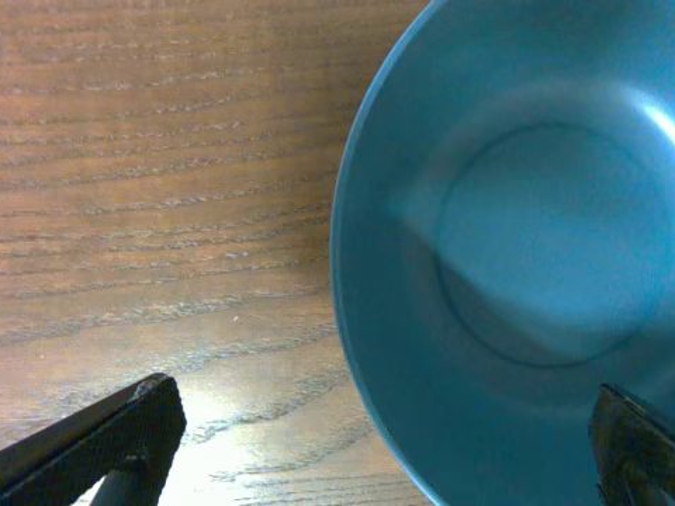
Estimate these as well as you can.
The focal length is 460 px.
How far left or right should I steer the arm to line up with the dark blue bowl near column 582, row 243?
1: 78 mm to the right 2: 78 mm to the left
Answer: 1
120 mm forward along the gripper axis — would that still leave it short of the dark blue bowl?
1: No 2: Yes
Answer: 1
